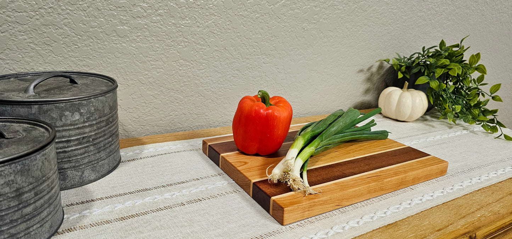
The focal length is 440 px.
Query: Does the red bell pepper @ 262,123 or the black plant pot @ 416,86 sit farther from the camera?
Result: The black plant pot is farther.
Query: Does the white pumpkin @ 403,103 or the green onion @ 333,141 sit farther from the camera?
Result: The white pumpkin is farther.
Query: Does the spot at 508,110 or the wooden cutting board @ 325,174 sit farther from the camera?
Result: The spot at 508,110 is farther.
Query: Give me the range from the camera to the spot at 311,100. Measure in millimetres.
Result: Its depth is about 922 millimetres.
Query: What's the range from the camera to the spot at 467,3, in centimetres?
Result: Its depth is about 103.5 centimetres.
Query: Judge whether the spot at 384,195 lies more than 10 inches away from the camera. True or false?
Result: true
